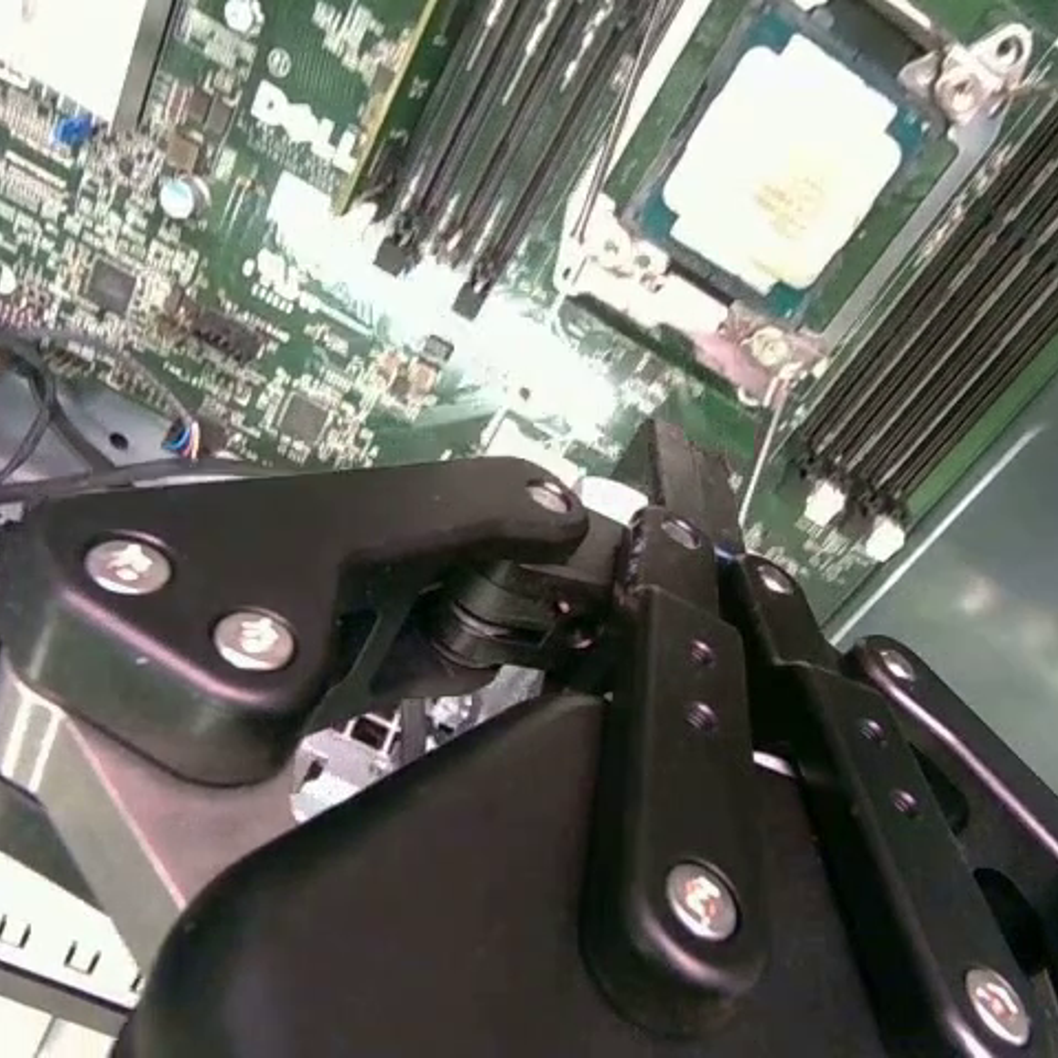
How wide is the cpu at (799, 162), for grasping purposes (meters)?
about 0.044 m
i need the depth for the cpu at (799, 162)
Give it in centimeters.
about 19.7 cm
